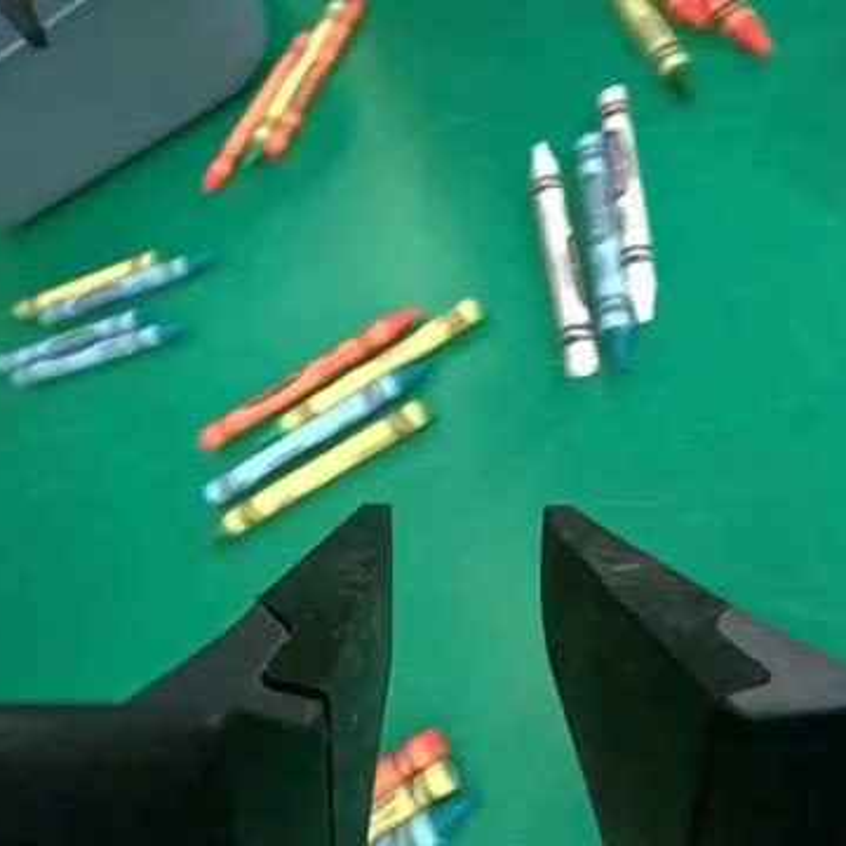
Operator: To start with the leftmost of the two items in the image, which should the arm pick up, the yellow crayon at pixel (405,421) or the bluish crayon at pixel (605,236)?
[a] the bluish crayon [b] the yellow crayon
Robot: [b]
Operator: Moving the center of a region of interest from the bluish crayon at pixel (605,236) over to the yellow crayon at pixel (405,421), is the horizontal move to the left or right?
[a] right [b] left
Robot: [b]
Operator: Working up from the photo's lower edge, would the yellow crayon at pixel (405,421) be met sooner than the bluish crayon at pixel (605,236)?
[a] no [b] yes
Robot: [b]
